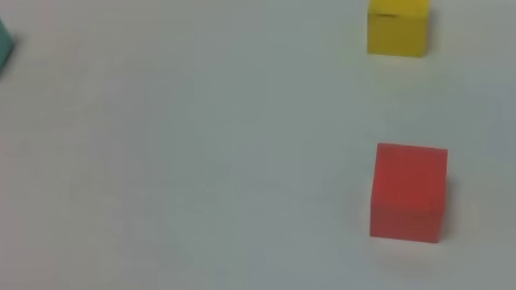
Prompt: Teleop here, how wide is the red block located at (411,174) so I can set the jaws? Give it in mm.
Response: Approximately 39 millimeters.

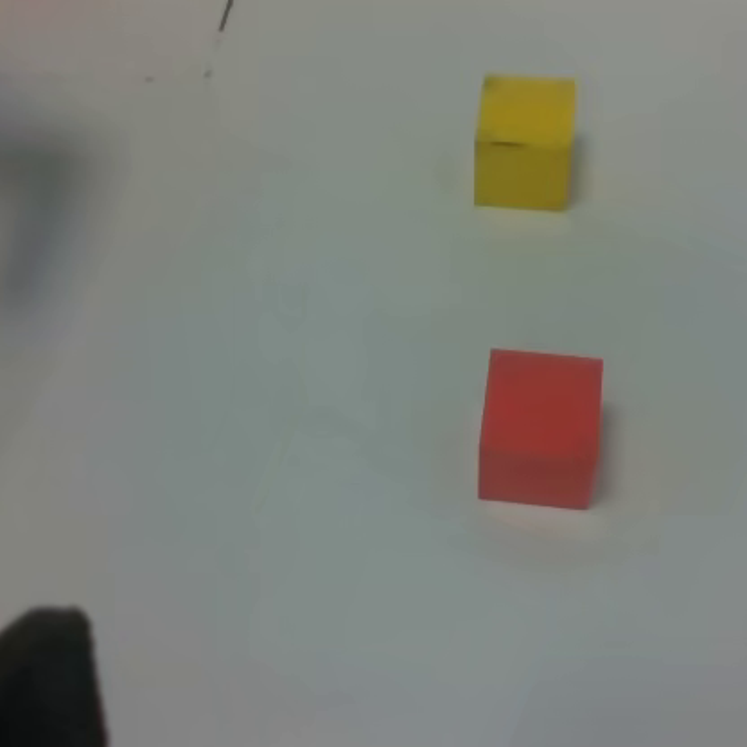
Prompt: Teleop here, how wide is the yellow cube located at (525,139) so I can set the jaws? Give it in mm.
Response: Approximately 40 millimeters.

